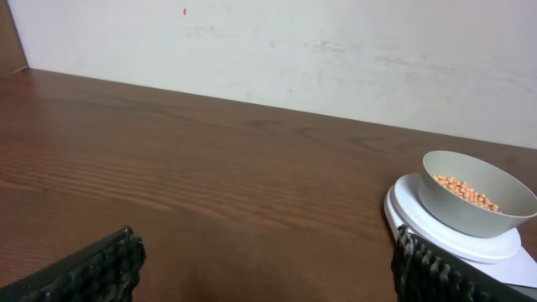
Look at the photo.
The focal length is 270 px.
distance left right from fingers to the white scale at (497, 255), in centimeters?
23.9 to the right
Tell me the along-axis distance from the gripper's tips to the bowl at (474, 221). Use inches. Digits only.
5.7
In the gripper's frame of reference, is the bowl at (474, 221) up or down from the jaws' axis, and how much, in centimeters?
11.2 down
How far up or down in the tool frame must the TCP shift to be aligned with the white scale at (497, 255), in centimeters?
15.1 down
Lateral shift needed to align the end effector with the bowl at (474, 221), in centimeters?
20.7 to the right
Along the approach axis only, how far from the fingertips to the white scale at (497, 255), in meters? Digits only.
0.137
